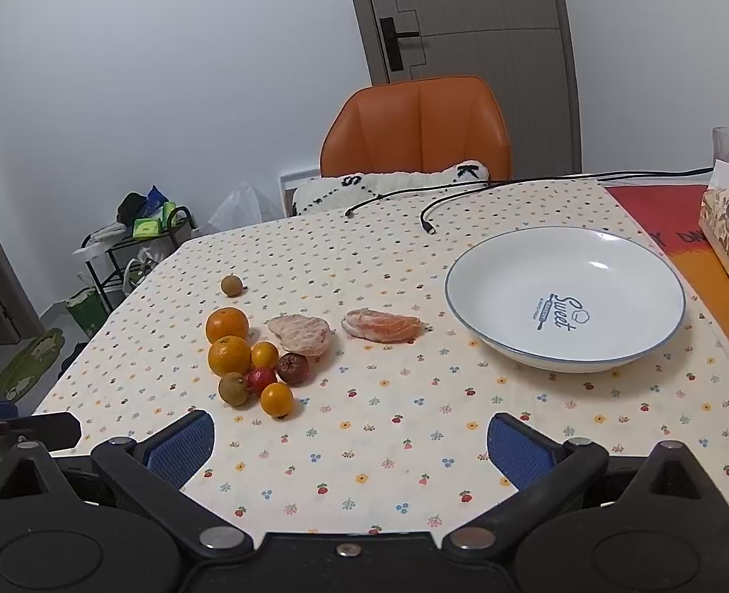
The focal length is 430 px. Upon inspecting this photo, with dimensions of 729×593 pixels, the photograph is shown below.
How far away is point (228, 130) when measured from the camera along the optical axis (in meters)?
1.794

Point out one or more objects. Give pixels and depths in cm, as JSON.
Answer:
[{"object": "white plate", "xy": [565, 300], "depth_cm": 35.7}]

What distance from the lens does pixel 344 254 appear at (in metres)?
0.535

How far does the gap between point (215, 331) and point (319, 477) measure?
0.621ft

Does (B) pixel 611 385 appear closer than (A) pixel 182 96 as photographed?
Yes

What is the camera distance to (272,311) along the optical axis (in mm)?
453

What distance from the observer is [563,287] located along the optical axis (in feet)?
1.225

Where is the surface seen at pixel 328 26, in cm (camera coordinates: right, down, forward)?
(-13.9, -113.2, 153.1)

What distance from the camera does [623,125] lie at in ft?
4.022

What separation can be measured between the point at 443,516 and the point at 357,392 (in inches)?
5.00

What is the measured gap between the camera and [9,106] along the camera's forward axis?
5.509ft

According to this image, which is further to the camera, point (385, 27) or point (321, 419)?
point (385, 27)

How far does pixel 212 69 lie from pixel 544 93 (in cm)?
146.3

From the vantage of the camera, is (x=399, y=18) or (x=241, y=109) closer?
(x=399, y=18)

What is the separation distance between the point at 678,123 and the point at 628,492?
4.196ft

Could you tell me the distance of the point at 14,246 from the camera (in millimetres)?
2080

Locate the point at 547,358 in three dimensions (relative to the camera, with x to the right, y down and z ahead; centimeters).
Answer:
(11.8, 3.9, 25.6)

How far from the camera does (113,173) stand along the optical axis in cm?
192.0
